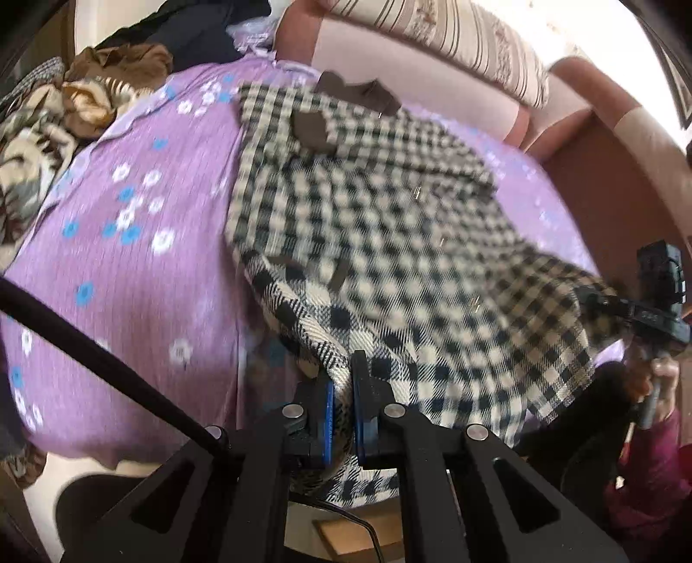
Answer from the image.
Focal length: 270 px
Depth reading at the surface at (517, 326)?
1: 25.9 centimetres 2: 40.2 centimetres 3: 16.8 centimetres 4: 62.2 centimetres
1
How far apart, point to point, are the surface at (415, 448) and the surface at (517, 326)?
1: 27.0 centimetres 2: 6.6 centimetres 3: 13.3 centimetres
1
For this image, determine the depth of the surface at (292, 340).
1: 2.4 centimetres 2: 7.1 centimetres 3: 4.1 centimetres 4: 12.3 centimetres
4
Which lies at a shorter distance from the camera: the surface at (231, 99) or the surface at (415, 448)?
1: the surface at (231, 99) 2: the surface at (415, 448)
2
